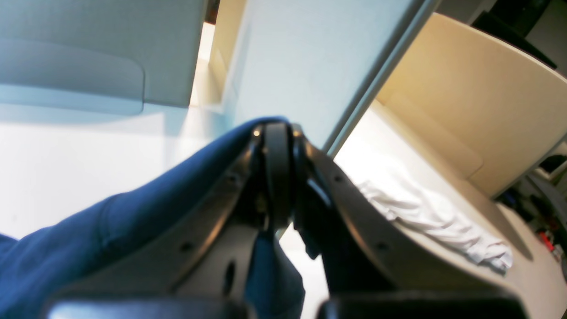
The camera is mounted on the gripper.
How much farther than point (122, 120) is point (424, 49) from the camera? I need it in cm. 60.4 cm.
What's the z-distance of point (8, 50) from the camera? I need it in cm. 44.1 cm.
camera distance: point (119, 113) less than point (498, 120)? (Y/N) Y.
